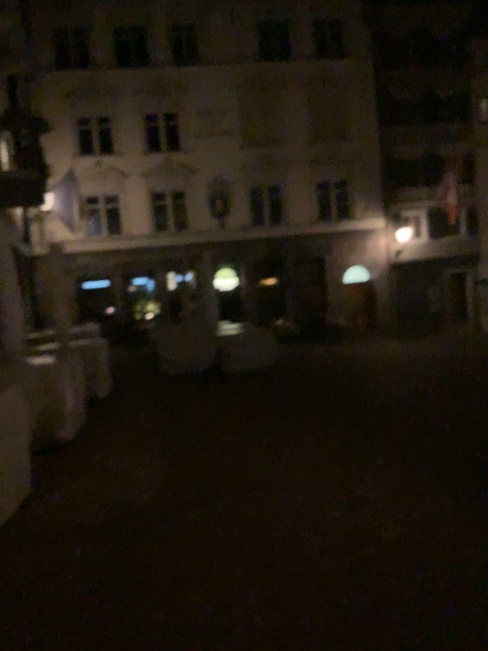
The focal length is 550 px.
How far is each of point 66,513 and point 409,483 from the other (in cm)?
272

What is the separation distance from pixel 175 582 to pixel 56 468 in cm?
237

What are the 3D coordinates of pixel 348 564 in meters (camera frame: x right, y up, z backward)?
(0.61, -1.42, -3.17)

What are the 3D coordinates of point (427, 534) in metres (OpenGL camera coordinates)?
(1.21, -1.42, -3.62)

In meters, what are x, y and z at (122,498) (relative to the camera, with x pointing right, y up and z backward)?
(-0.92, -1.37, -4.19)

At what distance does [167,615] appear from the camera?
8.77ft

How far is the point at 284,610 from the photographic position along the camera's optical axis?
8.89 ft

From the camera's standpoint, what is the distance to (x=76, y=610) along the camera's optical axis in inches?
108

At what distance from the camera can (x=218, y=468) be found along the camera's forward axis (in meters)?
4.87

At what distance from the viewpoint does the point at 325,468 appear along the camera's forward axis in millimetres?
4906

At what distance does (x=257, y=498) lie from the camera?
4.18 meters

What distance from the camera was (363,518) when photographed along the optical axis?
385cm

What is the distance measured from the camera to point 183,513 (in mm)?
3895

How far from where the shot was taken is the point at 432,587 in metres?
2.94
